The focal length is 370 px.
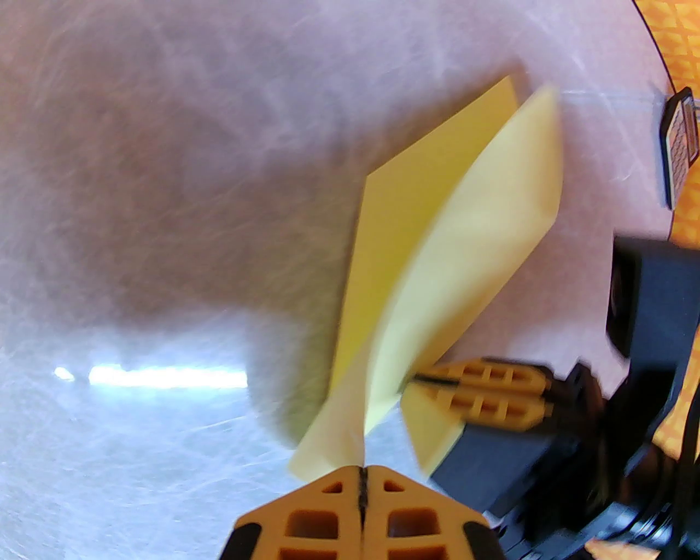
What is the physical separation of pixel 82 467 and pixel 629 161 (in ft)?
1.494

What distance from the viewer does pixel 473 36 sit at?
132 mm

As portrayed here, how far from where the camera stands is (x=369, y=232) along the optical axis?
13.8cm

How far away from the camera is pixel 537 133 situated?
0.171 meters

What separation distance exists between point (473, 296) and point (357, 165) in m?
0.090

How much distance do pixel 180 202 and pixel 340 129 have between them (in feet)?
0.198

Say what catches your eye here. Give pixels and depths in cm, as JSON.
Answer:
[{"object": "sheet", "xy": [454, 230], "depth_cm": 15.7}]

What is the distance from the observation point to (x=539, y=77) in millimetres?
161

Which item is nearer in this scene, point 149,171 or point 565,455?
point 149,171

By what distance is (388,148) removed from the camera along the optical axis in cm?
13.2

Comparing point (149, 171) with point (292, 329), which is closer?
point (149, 171)

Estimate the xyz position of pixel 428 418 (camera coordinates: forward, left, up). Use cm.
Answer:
(14.1, -3.1, -5.1)

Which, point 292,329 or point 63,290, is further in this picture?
point 292,329

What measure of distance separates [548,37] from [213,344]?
249 mm

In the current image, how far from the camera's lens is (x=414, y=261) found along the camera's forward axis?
5.88 inches

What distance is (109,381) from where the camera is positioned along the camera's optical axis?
105 millimetres

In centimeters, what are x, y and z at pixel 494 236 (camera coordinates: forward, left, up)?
(17.3, -7.2, 2.8)

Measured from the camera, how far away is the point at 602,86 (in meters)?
0.200
